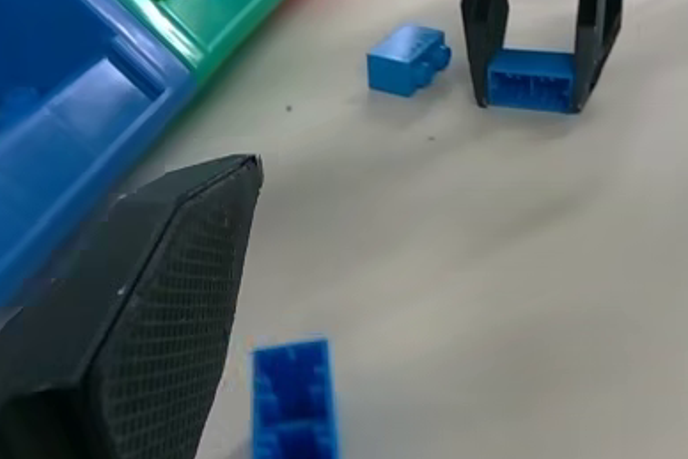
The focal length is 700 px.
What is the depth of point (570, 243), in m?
0.209
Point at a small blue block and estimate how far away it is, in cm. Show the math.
Location: (403, 64)
Endpoints: (373, 87), (442, 32)
Size in the image = sqrt((442 - 373)^2 + (87 - 32)^2) = 88 px
True size: about 3.7 cm
Distance from the camera = focal length * true size / size in the image = 700 * 3.7 / 88 = 29.4 cm
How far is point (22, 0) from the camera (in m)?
0.212
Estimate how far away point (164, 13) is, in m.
0.231
